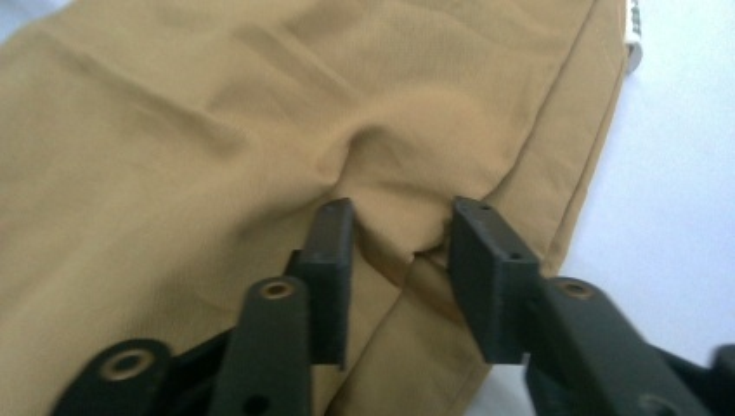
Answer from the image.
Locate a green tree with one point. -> not in this picture
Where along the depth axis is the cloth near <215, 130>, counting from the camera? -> around 11.9 centimetres
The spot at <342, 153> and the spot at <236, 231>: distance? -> around 4.0 centimetres
